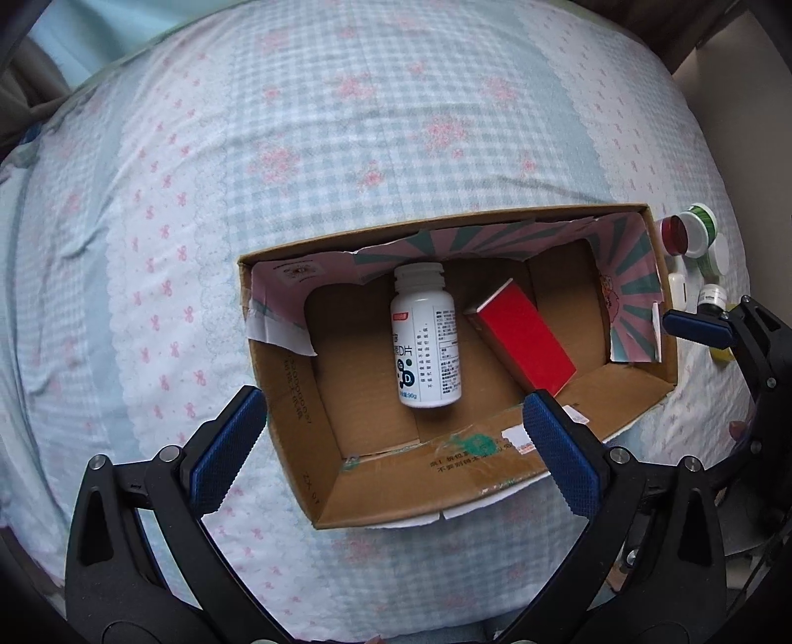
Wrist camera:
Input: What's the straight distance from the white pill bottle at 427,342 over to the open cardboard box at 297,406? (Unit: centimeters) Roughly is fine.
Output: 10 cm.
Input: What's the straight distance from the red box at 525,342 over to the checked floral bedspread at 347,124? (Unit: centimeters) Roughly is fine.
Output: 25 cm.
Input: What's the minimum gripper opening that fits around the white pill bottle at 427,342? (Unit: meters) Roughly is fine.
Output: 0.05 m.
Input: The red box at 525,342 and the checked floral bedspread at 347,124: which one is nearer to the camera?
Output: The red box.
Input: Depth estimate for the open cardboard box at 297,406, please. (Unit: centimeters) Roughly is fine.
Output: 18 cm.
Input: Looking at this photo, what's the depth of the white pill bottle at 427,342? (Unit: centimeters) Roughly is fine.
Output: 20 cm.
